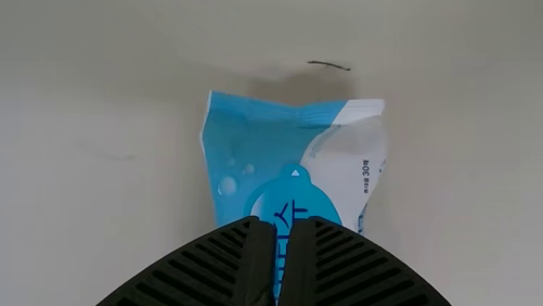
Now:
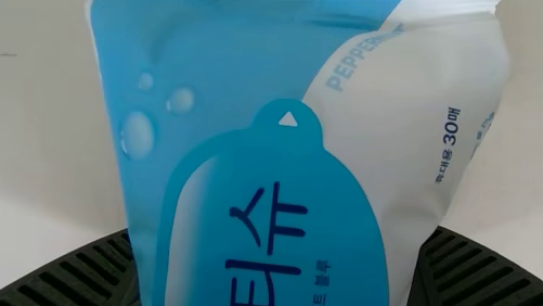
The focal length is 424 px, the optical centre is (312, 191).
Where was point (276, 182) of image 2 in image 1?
[293, 200]
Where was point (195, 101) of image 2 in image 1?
[255, 169]
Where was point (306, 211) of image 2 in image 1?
[307, 210]
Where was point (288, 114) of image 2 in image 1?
[295, 170]
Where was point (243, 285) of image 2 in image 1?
[283, 246]
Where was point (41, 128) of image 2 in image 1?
[148, 197]
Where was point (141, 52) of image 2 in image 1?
[229, 150]
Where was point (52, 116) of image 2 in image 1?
[155, 190]
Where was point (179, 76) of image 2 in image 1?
[246, 158]
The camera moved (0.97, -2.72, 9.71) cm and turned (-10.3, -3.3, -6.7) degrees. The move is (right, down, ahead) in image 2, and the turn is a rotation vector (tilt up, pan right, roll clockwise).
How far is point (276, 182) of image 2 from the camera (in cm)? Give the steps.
In image 1: (293, 200)
Lens distortion: small
Corrected for the turn = (293, 200) rotated by (10.3, 3.3, 6.7) degrees = (321, 123)
Disparity in y = 123 - 182 = -59 px
Pixels from centre = 123 - 191 = -68 px
Depth = (focal length * move down - pixels from centre * move ahead) / disparity = (424 * (-2.72) - (-68) * 9.71) / (-59) = (-1153.28 - (-660.28)) / (-59) = -493 / (-59) = 8.4 cm
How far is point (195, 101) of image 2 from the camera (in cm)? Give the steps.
In image 1: (255, 169)
Lens distortion: small
Corrected for the turn = (255, 169) rotated by (10.3, 3.3, 6.7) degrees = (286, 86)
Disparity in x = 286 - 195 = 91 px
Pixels from centre = 286 - 312 = -26 px
Depth = (focal length * move right - pixels from centre * move ahead) / disparity = (424 * 0.97 - (-26) * 9.71) / 91 = (411.28 - (-252.46)) / 91 = 663.74 / 91 = 7.3 cm
